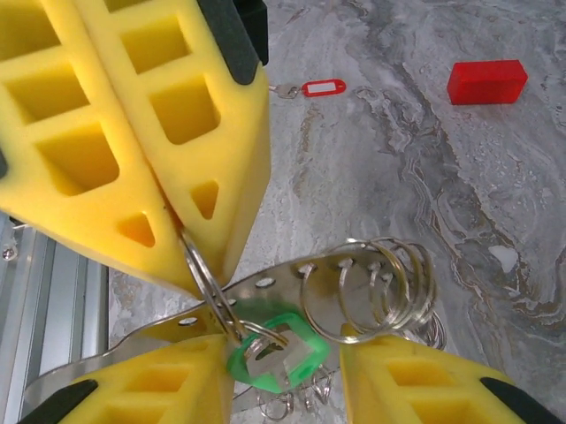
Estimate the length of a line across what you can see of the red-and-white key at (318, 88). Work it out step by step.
Real size ~ 4.8 cm
Edges: (303, 90), (346, 85)
Size in the image = sqrt((346 - 303)**2 + (90 - 85)**2) = 43 px
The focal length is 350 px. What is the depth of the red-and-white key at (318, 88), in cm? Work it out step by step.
Distance from the camera = focal length * real size / size in the image = 350 * 4.8 / 43 = 39.1 cm
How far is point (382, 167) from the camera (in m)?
0.31
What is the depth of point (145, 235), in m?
0.06
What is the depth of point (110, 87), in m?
0.06
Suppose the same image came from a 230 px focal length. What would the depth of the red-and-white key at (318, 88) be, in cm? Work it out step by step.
Distance from the camera = focal length * real size / size in the image = 230 * 4.8 / 43 = 25.7 cm
